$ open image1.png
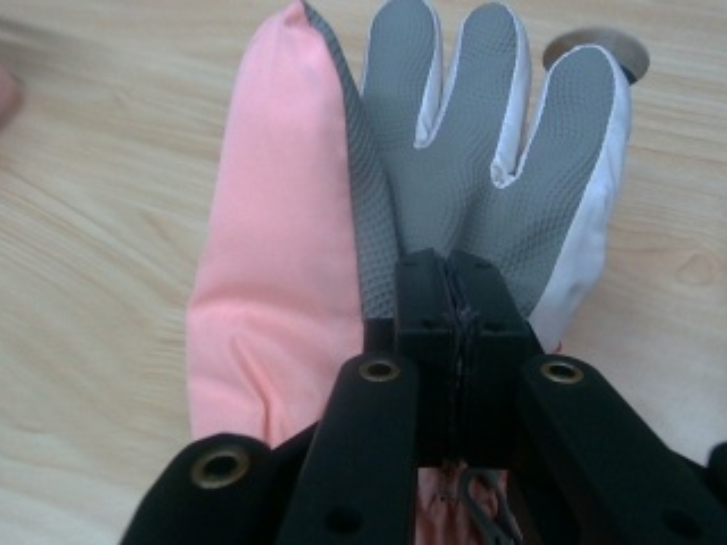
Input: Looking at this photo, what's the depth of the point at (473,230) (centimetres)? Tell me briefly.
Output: Approximately 12.2 cm.
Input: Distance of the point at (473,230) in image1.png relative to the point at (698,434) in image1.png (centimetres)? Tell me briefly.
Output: Roughly 10.0 cm.
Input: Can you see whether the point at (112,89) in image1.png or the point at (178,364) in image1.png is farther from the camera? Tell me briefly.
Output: That would be the point at (112,89) in image1.png.
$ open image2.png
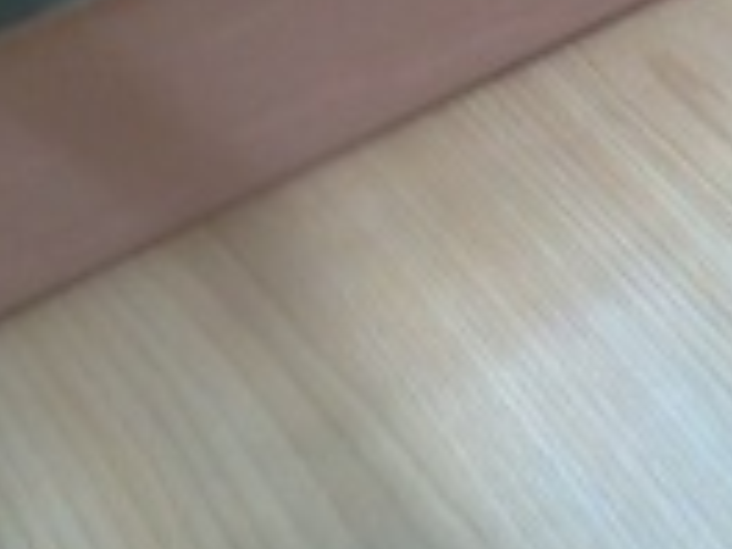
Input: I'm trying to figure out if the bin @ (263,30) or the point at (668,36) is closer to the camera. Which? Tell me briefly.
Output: The bin @ (263,30), I think.
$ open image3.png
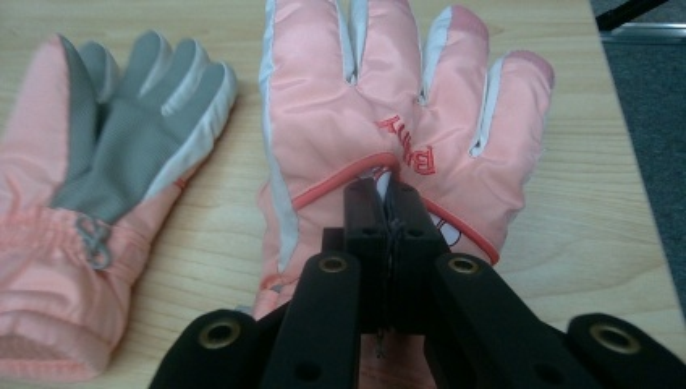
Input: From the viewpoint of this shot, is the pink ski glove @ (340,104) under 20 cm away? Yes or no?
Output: yes
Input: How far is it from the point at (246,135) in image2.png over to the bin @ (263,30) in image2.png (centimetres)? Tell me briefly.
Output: I'd say 2.6 cm.
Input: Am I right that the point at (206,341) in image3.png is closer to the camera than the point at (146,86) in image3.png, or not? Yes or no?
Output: yes
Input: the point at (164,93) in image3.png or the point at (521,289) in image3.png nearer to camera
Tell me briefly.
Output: The point at (521,289) in image3.png is the nearer one.
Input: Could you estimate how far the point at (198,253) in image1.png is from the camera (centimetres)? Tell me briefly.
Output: About 21.9 cm from the camera.
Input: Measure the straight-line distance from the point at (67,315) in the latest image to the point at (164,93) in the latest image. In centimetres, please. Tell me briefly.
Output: Just about 13.7 cm.
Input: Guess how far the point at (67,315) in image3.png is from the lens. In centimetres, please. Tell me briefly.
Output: Around 14.1 cm.
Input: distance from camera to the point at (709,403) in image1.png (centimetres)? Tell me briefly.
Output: About 14.9 cm.
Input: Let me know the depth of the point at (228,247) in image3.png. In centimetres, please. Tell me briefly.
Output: That's 19.0 cm.
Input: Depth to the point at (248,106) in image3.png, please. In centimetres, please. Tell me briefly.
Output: About 24.1 cm from the camera.
